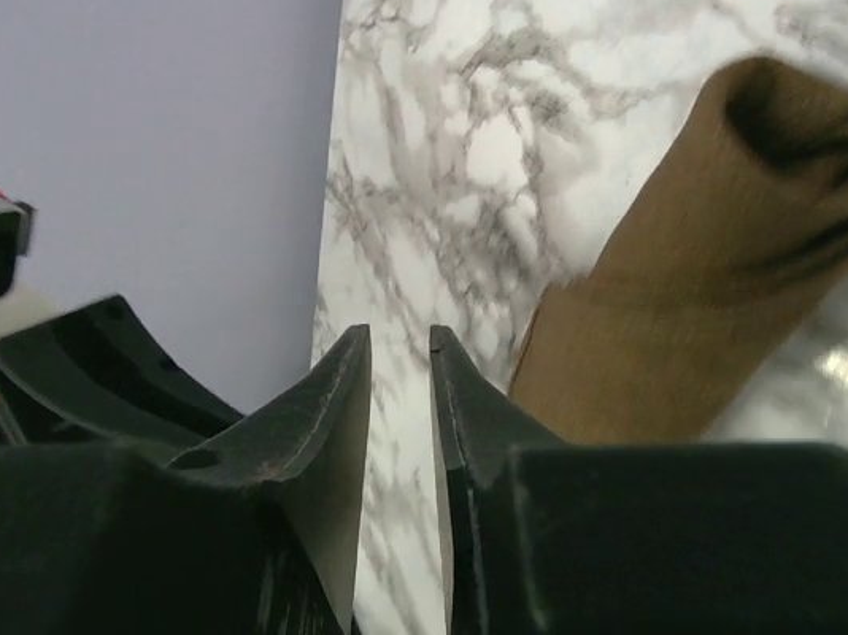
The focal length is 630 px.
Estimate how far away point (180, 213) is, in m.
0.59
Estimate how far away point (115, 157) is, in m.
0.54
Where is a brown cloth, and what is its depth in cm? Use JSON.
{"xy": [680, 337], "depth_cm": 17.2}
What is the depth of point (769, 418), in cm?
19.5
